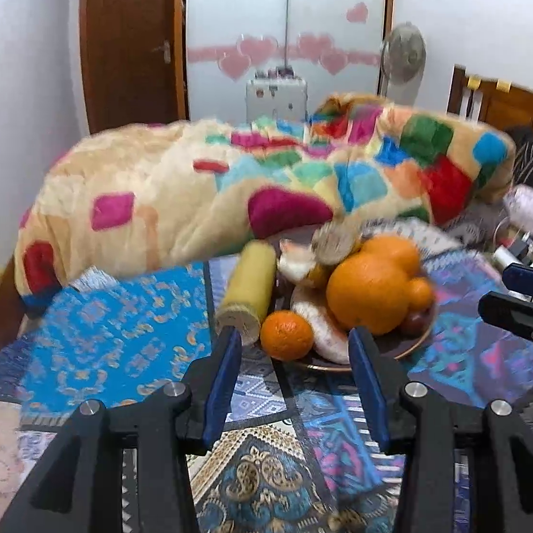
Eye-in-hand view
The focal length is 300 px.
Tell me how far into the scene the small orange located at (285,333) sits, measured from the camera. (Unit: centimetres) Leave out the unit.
19.2
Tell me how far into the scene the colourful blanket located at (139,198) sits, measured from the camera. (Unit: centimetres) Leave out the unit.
49.4
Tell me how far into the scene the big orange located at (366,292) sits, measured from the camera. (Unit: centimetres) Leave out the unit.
20.4
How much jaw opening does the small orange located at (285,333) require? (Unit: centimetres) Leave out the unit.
3.6
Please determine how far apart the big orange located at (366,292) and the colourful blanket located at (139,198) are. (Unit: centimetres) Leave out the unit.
47.0
